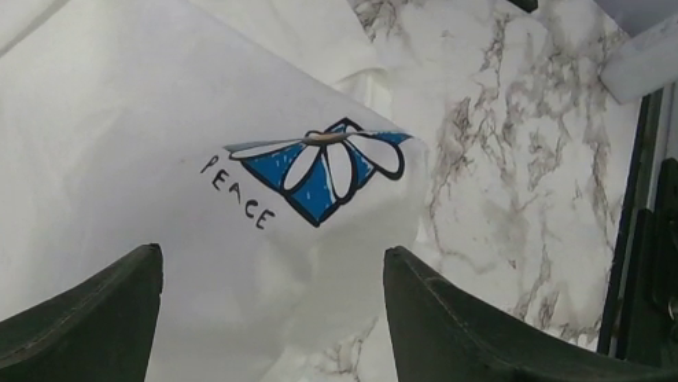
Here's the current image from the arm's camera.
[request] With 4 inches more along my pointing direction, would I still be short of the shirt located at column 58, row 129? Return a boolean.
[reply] true
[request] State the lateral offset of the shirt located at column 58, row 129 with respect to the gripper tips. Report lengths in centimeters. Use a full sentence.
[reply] Compared with the fingertips, the shirt located at column 58, row 129 sits off to the side by 13.1 centimeters to the left.
